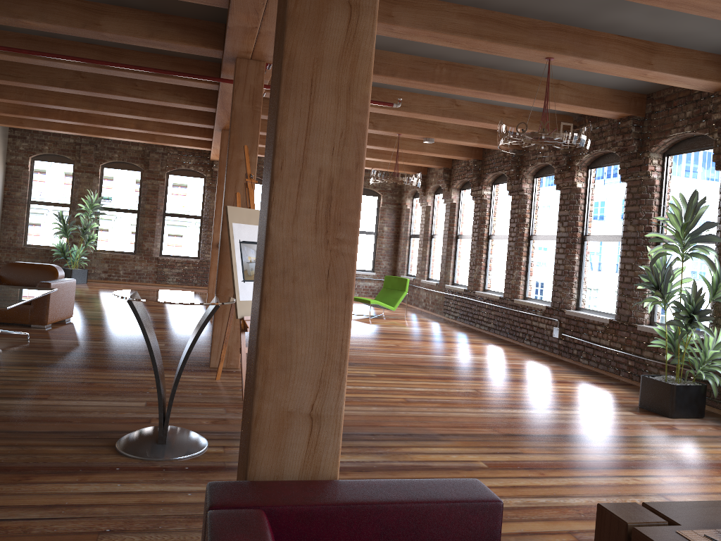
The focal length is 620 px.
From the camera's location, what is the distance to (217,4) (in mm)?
4927

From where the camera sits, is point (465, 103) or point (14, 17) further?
point (465, 103)

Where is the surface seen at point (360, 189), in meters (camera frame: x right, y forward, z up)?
(0.00, 1.97, 0.16)

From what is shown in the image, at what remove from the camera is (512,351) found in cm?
903

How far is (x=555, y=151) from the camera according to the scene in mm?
5877

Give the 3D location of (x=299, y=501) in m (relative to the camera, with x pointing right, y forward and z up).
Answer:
(-0.17, 1.72, -0.72)

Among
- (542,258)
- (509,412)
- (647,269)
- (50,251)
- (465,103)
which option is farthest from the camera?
(50,251)

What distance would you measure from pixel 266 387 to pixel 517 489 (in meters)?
2.28

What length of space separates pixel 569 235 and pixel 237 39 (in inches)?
213

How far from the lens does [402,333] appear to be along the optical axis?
32.6ft

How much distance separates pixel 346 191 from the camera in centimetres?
195

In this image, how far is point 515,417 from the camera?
5.22 m

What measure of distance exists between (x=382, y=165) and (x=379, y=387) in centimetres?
883

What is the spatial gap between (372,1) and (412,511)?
5.06ft

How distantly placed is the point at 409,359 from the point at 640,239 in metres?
3.07

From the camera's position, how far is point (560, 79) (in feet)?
23.1

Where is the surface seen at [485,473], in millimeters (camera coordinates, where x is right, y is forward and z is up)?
(764, 3812, -1413)

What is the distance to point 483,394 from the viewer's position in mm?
5981

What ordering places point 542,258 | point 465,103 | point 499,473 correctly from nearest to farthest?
point 499,473, point 465,103, point 542,258

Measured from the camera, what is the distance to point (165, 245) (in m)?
15.0

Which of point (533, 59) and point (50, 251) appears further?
point (50, 251)

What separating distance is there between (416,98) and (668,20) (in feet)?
11.6

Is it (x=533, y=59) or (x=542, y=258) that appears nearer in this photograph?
(x=533, y=59)
